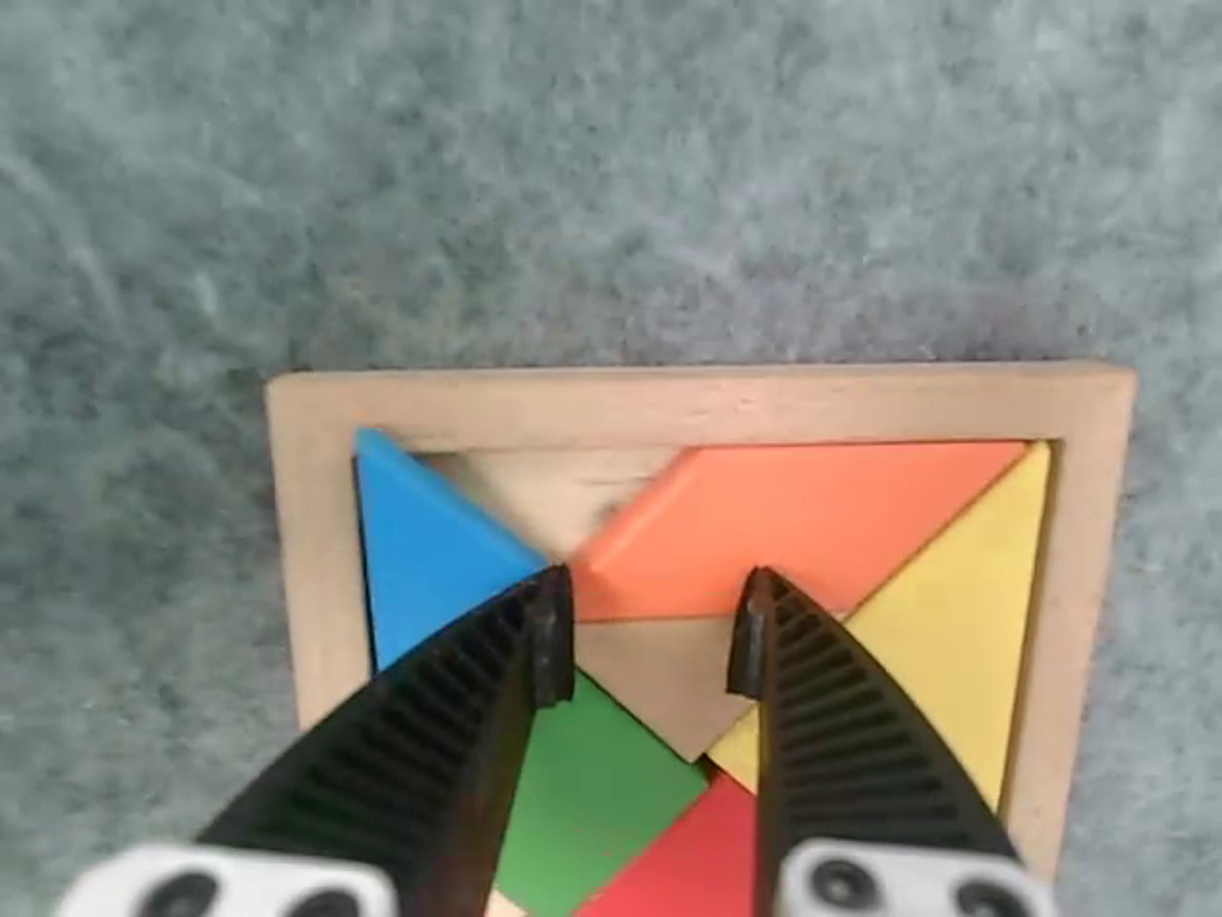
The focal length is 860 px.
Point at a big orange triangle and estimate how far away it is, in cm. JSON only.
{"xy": [802, 526], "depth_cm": 12.4}
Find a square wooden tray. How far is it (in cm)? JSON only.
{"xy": [688, 405], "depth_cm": 11.7}
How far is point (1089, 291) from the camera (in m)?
0.13
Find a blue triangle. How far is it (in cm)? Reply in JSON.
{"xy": [422, 554], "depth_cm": 11.9}
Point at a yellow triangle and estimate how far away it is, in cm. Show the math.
Location: (955, 612)
Edge pixels: (866, 603), (1023, 626)
Apparent size = sqrt((1023 - 866)**2 + (626 - 603)**2) = 159 px
Physical size ~ 2.5 cm
Distance = focal length * physical size / apparent size = 860 * 2.5 / 159 = 13.5 cm
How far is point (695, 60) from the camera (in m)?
0.11
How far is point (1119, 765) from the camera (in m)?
0.15
